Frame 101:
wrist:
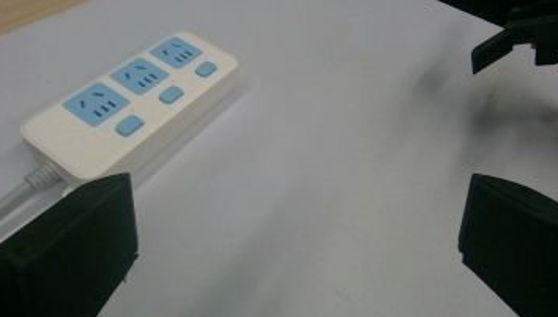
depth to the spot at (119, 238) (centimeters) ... 7.7
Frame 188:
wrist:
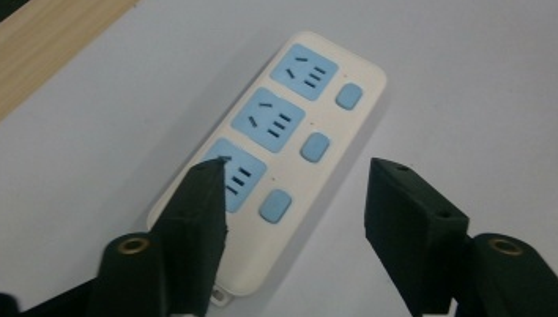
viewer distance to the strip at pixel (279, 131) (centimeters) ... 20.2
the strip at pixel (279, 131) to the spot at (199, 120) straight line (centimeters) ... 6.5
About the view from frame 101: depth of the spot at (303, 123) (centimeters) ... 31.2
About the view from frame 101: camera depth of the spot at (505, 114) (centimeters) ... 37.5
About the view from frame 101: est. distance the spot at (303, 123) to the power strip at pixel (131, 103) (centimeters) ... 14.5
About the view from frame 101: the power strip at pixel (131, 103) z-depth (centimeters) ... 24.8
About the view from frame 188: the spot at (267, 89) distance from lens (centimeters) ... 21.3
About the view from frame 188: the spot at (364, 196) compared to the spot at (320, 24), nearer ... spot at (364, 196)
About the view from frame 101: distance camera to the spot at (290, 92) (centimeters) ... 33.3
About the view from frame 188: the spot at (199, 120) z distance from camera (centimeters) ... 23.5
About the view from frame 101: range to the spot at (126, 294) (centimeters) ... 20.0
